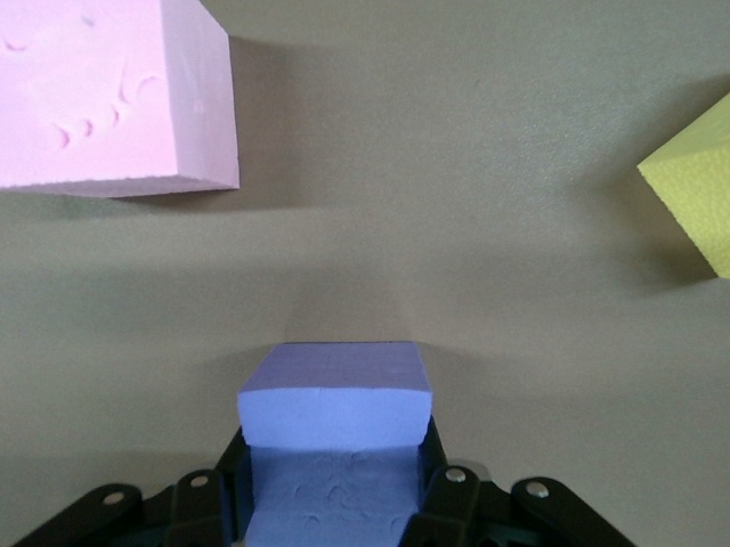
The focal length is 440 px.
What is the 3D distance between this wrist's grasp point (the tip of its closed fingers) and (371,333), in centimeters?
4.6

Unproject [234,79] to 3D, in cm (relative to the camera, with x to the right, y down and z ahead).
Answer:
(-5.5, -8.1, 18.1)

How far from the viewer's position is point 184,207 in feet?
0.61

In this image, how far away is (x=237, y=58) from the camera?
18.0 cm

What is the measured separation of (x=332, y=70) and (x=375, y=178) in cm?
4.7

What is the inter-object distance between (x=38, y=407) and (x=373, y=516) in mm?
167

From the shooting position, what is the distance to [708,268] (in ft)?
0.60

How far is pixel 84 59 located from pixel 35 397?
15.7 centimetres

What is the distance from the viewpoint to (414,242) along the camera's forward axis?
0.19 meters

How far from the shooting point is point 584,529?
0.09 meters

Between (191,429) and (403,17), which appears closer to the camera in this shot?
(403,17)

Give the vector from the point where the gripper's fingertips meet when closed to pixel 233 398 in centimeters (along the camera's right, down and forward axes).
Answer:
(-4.9, -0.5, 3.3)

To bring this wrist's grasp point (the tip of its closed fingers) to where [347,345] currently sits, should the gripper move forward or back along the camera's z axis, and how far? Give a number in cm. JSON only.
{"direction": "forward", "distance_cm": 2.1}

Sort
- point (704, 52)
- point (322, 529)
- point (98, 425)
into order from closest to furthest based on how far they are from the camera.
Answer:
point (322, 529)
point (704, 52)
point (98, 425)

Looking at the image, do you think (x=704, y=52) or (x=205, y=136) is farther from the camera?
(x=704, y=52)

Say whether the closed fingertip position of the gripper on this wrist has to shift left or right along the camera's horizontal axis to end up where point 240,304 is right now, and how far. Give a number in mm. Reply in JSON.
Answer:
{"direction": "left", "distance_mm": 45}

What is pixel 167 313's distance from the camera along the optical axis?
0.19 m

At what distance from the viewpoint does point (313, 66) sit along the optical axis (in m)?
0.18

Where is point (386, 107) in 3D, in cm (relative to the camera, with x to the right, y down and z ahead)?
(0.7, -6.9, 18.0)

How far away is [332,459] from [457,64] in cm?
15.5

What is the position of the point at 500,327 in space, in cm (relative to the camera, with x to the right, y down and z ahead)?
(5.7, 2.2, 18.9)

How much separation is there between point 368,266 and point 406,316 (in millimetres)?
27

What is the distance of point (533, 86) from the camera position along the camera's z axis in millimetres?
177

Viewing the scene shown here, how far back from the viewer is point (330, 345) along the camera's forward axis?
0.18m

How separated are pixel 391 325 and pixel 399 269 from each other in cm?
2.4

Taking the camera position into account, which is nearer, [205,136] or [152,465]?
[205,136]

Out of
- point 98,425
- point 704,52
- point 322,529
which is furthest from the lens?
point 98,425
